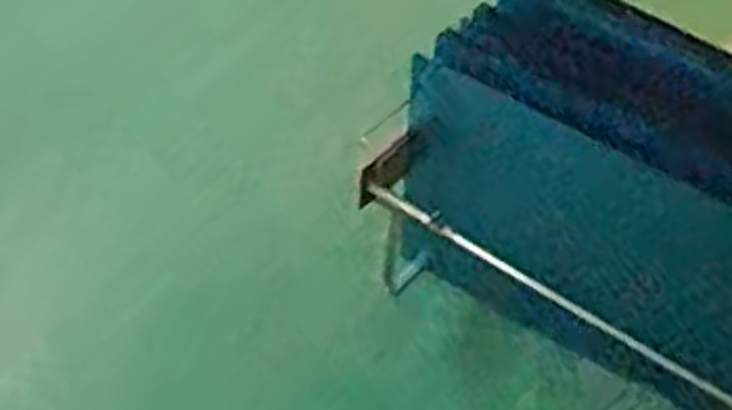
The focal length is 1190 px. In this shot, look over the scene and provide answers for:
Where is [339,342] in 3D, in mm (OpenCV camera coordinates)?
(-41, 219, 1909)

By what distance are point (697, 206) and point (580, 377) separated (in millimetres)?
319

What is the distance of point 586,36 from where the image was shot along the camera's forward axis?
181.8 centimetres

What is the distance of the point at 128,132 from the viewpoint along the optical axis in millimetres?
2156

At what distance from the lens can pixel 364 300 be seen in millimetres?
1938

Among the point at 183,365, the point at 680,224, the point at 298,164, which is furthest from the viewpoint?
the point at 298,164

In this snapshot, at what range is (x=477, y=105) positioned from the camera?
186.9 cm

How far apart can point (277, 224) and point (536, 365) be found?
519mm

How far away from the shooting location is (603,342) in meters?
1.791

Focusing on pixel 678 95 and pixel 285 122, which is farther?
pixel 285 122

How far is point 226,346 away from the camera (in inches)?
76.48

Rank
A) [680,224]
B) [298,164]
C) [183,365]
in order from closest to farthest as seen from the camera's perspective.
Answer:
1. [680,224]
2. [183,365]
3. [298,164]

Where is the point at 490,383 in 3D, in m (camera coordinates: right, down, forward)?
(0.190, 0.272, 1.810)

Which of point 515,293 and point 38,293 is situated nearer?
point 515,293

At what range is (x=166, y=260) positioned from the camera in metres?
2.050

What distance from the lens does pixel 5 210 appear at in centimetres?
212.4

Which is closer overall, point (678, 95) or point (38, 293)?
point (678, 95)

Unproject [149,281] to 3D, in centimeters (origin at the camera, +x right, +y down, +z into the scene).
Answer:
(-36.3, 12.8, 202.6)

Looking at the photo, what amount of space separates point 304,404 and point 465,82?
56.1 centimetres

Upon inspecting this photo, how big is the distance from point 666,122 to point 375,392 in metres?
0.603

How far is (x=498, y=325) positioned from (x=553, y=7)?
0.498 m

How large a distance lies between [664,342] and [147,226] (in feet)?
2.979

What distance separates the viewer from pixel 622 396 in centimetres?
179.1
